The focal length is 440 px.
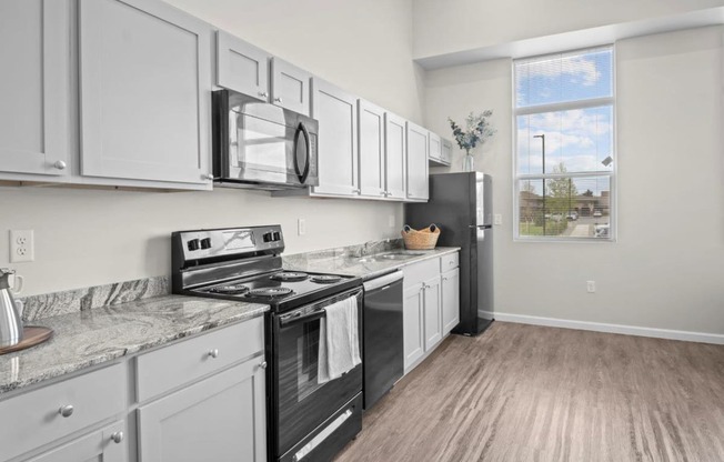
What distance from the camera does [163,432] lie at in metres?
1.36

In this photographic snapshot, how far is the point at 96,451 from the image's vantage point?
117 cm

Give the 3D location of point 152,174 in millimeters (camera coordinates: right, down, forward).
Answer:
(-796, -213, 1659)

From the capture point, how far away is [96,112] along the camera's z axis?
145cm

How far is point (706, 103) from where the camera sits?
4.11 m

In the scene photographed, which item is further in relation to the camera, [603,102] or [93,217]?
[603,102]

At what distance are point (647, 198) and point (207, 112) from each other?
4.28m

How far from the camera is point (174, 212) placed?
2148mm

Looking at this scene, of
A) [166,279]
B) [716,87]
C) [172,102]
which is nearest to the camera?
[172,102]

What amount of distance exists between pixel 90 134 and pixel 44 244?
500 millimetres

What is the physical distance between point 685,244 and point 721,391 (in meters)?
1.67

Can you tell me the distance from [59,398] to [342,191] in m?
2.08

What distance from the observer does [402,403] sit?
9.45 ft

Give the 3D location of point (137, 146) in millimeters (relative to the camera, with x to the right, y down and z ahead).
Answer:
(-821, -310, 1595)

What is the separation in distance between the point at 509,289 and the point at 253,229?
135 inches

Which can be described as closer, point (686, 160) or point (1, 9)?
point (1, 9)

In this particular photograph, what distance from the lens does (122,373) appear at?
4.07 ft

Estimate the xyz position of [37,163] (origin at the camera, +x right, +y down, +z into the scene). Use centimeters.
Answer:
(-96, -20, 130)

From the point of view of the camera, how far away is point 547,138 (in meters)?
4.84

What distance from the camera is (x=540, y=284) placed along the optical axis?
4824mm

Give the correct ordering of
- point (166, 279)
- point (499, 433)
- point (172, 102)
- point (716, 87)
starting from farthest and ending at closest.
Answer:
1. point (716, 87)
2. point (499, 433)
3. point (166, 279)
4. point (172, 102)

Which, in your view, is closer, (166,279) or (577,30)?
(166,279)

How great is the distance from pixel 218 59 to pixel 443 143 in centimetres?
339
